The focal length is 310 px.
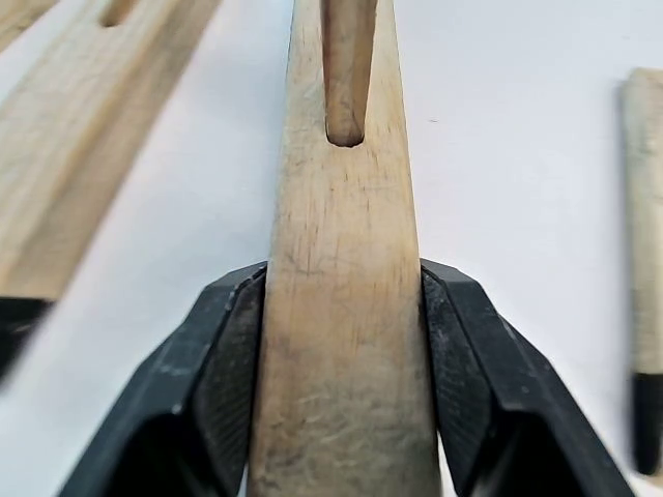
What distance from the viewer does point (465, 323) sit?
2.38 inches

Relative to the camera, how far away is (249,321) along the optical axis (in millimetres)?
73

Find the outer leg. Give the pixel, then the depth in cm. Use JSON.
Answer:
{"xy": [347, 207], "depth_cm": 8.8}

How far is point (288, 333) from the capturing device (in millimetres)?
75

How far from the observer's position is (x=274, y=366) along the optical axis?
0.073 m

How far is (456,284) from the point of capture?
0.071m

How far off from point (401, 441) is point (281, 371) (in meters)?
0.030

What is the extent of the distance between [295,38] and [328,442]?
0.130 meters

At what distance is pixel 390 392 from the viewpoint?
0.234 ft

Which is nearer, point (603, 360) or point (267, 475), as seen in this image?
point (267, 475)

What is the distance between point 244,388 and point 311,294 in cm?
2.6

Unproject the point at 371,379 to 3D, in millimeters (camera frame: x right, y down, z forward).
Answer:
(8, 28, 72)

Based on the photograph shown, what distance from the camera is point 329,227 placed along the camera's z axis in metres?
0.086

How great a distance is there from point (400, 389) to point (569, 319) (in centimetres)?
6.9

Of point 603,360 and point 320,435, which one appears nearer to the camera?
point 320,435

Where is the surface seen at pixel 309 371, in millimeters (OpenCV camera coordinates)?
(-6, 26, 73)

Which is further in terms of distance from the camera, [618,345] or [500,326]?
[618,345]

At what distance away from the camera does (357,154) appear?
9.5 centimetres
